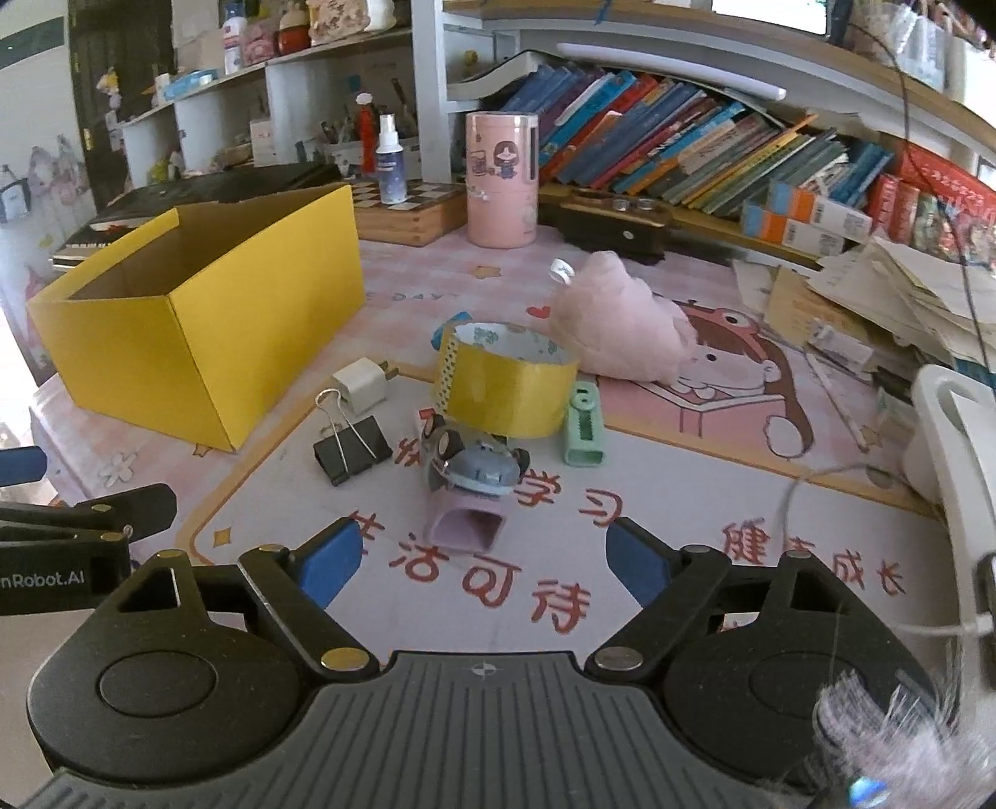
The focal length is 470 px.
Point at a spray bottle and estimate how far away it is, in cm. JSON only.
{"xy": [391, 162], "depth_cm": 49.9}
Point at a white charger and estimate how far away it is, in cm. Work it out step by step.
Location: (360, 386)
Edge pixels: (355, 361), (380, 401)
Span in the image = sqrt((380 - 355)^2 + (401 - 361)^2) = 47 px
True span: about 3.1 cm
Depth = focal length * true span / span in the image = 470 * 3.1 / 47 = 31.0 cm
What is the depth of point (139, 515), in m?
0.125
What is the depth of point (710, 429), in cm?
28.6
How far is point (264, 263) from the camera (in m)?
0.273
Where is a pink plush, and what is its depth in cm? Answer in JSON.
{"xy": [617, 327], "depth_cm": 28.6}
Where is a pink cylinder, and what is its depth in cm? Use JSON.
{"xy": [502, 181], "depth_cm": 46.9}
